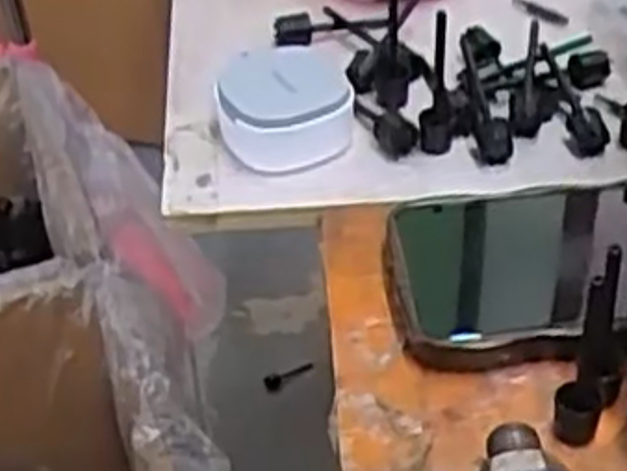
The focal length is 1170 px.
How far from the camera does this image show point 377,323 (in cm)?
41.4

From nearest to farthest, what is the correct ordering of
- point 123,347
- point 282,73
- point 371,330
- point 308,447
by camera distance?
1. point 371,330
2. point 282,73
3. point 123,347
4. point 308,447

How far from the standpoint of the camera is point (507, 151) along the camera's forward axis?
0.486 metres

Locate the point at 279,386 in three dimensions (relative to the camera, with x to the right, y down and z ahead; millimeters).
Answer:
(-40, 177, 1357)

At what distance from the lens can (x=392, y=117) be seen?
0.502 meters

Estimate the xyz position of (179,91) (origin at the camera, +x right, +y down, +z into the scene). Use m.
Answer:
(-0.063, -0.067, 0.547)

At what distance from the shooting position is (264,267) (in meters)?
1.408

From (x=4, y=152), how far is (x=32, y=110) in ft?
0.177

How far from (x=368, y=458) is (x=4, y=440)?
0.591 meters

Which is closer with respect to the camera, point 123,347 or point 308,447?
point 123,347

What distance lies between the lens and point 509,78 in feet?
1.700

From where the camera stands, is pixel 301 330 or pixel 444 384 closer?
pixel 444 384

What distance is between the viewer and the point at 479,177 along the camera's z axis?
0.462m

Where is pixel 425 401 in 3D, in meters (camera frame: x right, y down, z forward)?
(0.037, 0.055, 0.386)

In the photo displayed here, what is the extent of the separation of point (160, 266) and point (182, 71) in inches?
20.48

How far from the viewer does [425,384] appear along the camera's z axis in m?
0.393

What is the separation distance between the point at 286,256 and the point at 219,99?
0.887 meters

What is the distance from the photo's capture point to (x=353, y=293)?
44.0 cm

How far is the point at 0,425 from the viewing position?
88.8cm

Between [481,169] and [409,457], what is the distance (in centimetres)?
14.6

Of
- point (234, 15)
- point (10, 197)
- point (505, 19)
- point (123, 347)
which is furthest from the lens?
point (10, 197)

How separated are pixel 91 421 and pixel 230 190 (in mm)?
471

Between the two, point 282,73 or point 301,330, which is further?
point 301,330
